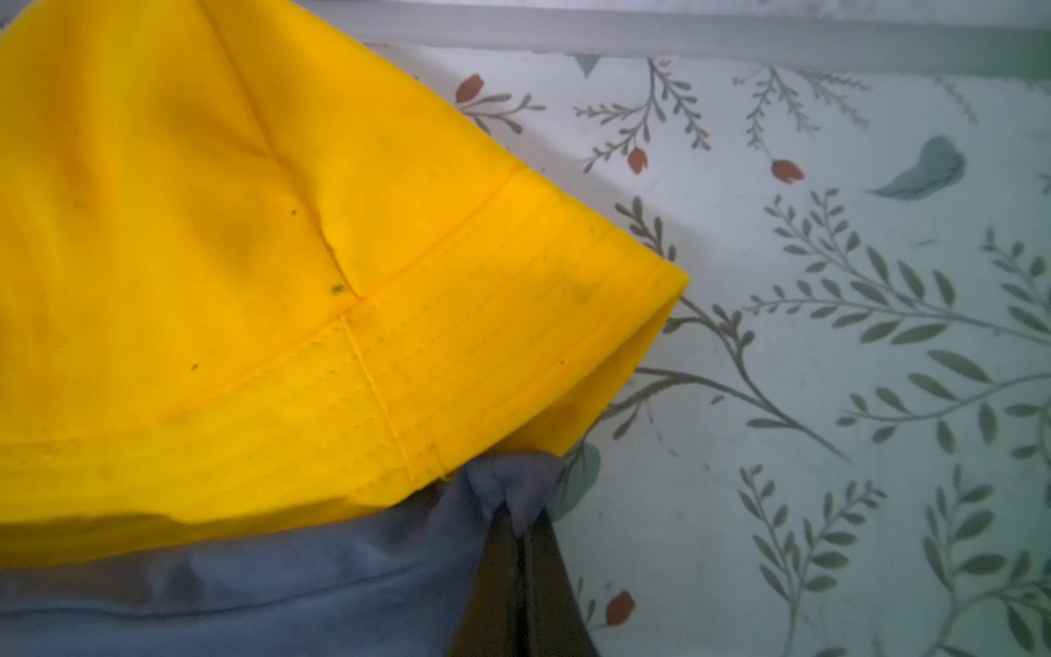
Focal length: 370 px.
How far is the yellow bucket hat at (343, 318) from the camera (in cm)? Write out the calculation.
Physical span ≈ 12.8 cm
Opposite edges: (343, 35), (343, 518)
Apparent span = 518 − 35 = 483 px
Depth = focal length × physical span ÷ apparent span = 370 × 12.8 ÷ 483 = 9.8 cm
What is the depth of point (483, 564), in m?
0.074
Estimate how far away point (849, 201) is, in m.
0.108
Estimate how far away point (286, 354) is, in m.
0.096
